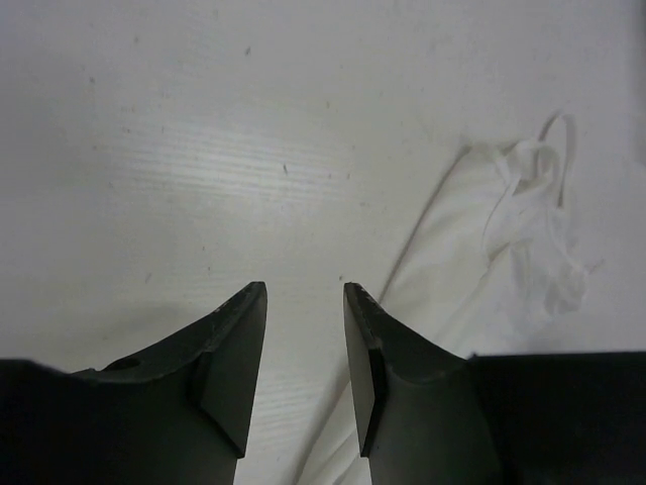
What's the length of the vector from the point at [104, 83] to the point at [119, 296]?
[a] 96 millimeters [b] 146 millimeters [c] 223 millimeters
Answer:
[a]
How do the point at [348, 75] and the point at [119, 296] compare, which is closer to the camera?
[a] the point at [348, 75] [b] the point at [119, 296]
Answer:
[b]
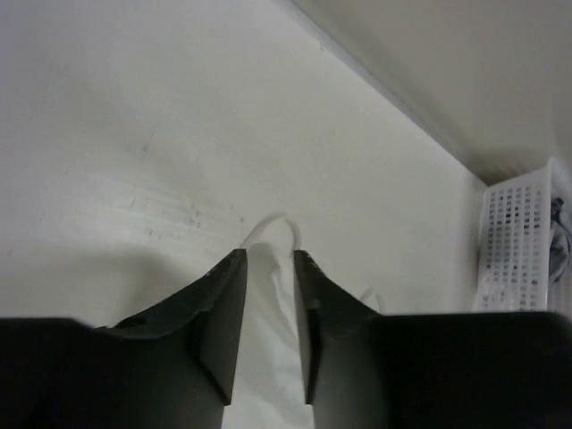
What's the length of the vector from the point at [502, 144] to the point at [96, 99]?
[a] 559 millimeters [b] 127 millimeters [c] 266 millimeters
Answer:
[a]
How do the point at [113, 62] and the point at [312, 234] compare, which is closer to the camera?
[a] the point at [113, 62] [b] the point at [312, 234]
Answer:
[a]
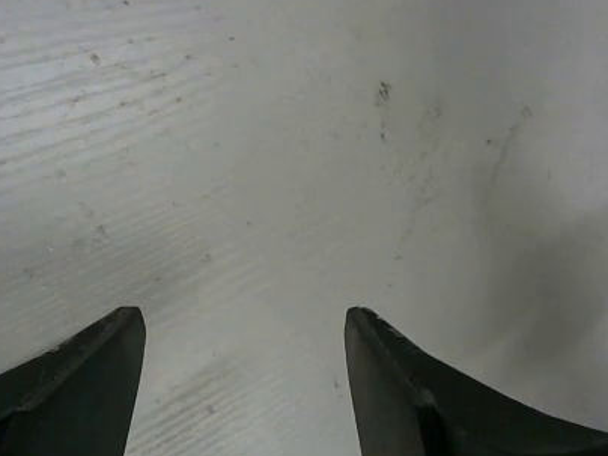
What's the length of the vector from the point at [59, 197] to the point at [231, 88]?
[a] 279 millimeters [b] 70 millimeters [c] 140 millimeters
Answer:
[b]
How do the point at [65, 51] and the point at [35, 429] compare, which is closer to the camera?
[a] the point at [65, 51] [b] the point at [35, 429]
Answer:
[b]
